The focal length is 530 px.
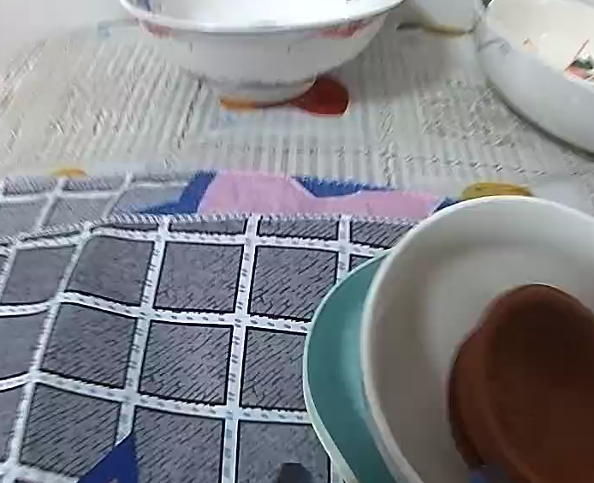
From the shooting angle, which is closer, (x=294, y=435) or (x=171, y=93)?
(x=294, y=435)

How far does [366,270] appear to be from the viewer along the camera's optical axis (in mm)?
182

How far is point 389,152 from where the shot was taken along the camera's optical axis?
265 mm

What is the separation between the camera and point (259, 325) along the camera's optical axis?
0.192 meters

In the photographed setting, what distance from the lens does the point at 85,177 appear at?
0.248m

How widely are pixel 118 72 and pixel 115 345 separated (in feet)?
0.660

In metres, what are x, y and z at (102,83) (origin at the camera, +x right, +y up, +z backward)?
(-0.123, 0.102, -0.306)

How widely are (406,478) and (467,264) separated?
69 millimetres

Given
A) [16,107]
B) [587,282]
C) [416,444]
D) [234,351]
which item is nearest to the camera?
[416,444]

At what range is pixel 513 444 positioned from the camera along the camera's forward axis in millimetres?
116

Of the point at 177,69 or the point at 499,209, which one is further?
the point at 177,69

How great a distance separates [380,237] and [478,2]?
16.4 centimetres

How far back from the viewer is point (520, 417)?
124mm

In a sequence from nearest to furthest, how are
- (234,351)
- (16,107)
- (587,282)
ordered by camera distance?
(587,282) → (234,351) → (16,107)

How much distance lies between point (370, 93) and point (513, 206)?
0.552ft

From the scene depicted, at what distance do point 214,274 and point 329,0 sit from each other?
8.19 inches

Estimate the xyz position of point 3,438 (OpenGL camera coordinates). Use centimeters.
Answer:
(-10.2, -5.9, -14.9)

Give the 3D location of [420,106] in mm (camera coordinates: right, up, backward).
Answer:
(68, 79, -291)

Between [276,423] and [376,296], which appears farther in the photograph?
[276,423]

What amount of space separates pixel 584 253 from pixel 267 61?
162 millimetres

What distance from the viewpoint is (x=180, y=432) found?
6.63 inches

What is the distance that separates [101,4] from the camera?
35.1cm

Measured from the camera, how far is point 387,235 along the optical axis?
215 mm
